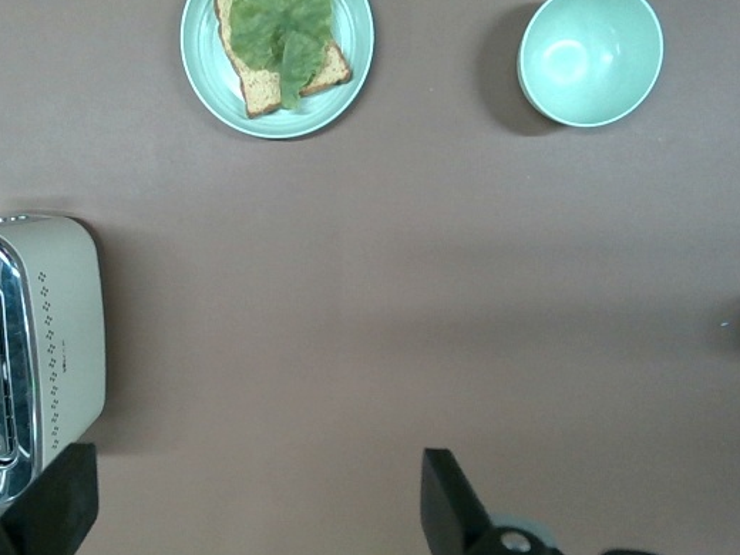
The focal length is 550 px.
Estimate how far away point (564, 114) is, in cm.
55.8
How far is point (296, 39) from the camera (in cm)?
54.8
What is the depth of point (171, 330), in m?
0.64
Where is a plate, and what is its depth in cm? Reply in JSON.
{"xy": [349, 19], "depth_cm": 57.2}
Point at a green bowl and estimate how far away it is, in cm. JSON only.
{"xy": [589, 54], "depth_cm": 56.5}
